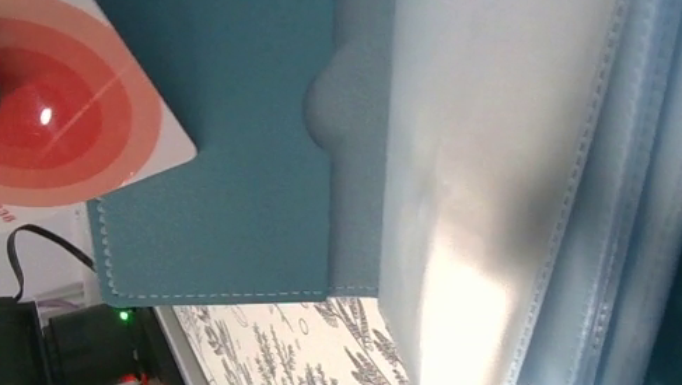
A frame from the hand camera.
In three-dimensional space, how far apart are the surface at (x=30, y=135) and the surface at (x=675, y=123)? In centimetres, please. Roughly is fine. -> 12
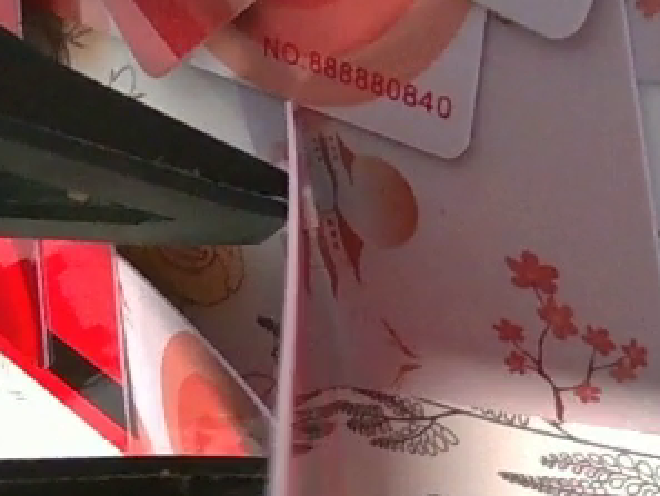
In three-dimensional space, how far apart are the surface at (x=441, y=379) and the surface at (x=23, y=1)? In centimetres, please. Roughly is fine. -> 8
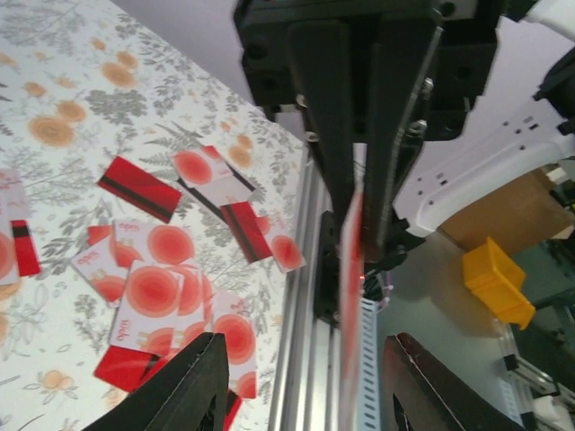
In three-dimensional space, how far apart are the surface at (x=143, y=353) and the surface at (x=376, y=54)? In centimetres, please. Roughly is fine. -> 33
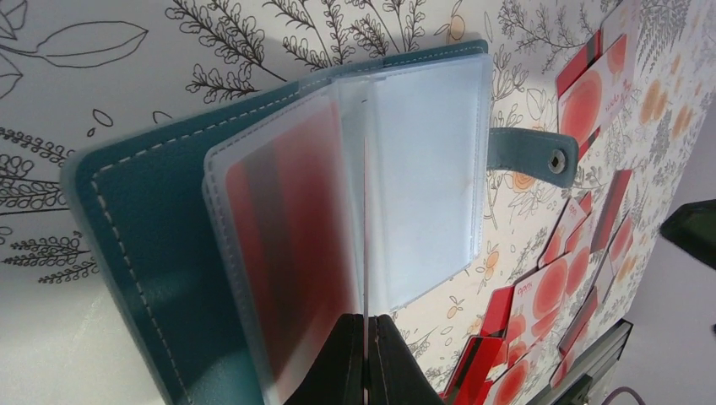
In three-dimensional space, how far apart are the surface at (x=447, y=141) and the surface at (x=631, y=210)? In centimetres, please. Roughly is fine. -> 39
